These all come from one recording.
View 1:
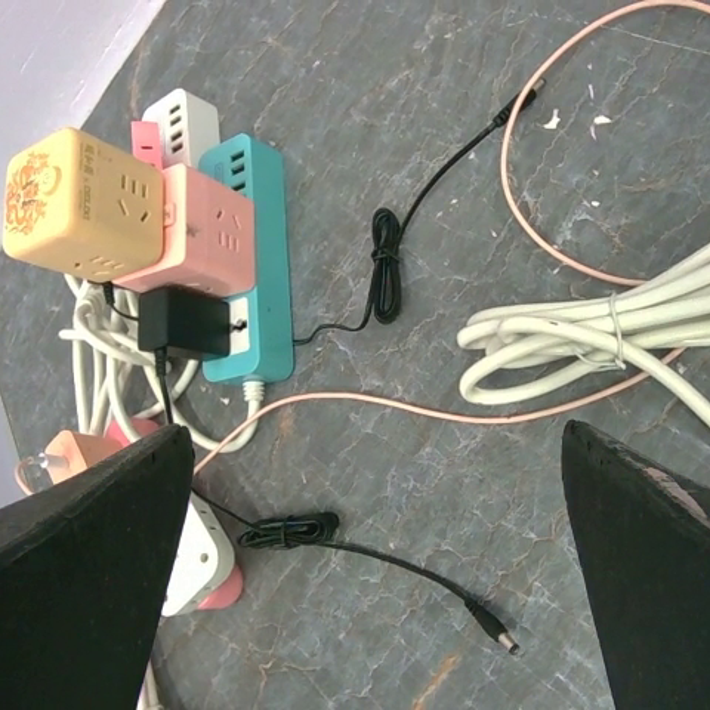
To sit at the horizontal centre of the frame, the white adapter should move right.
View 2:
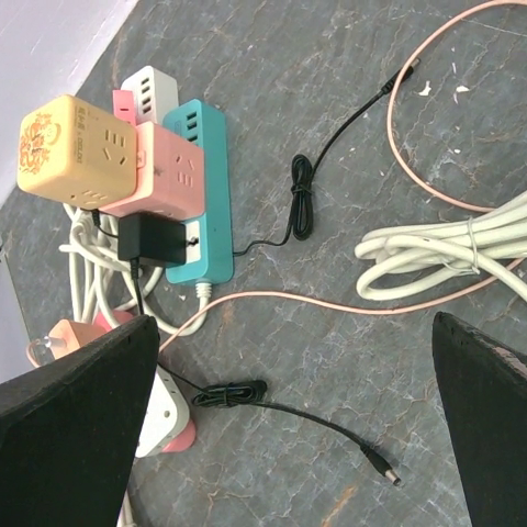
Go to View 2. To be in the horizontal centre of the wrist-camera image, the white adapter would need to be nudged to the right.
